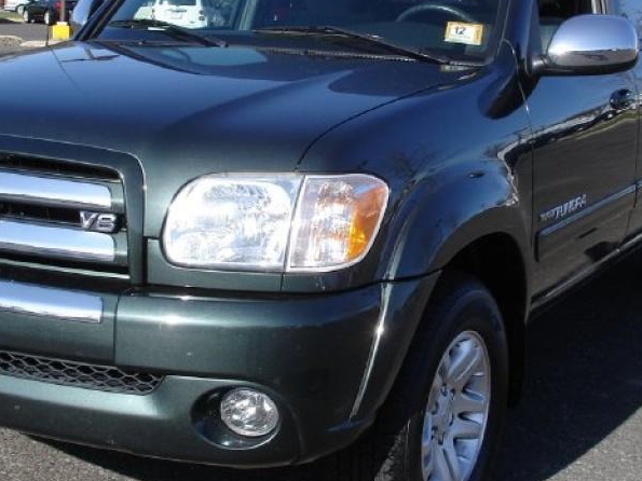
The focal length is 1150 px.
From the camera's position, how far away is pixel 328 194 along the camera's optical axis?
2.71m

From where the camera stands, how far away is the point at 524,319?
3.59 meters

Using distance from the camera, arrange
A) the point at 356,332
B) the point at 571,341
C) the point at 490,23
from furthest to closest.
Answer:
1. the point at 571,341
2. the point at 490,23
3. the point at 356,332

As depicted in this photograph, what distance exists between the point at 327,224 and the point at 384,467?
0.68 metres

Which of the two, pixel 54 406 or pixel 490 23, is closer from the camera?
pixel 54 406

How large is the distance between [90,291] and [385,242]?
0.72 meters

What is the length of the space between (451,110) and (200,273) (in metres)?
0.93

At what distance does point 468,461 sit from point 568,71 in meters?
1.25

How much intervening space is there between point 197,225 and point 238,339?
0.95ft

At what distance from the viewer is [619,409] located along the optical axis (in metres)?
4.38

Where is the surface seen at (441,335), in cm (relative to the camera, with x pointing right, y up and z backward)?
(31, -25, -299)

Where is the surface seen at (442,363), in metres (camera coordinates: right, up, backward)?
(0.33, -0.33, -3.12)

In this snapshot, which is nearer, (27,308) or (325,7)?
(27,308)

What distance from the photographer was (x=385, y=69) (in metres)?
3.46

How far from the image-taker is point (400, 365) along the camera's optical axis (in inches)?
113

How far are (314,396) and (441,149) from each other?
78cm

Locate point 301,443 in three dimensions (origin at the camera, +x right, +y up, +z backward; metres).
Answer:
(-0.05, -0.48, -2.72)

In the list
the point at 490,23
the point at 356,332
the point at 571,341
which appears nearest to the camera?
the point at 356,332

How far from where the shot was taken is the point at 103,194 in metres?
2.74

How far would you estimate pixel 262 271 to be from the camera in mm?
2680

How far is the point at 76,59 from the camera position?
359 centimetres

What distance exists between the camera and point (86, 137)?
2802mm

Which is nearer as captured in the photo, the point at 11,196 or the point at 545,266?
the point at 11,196
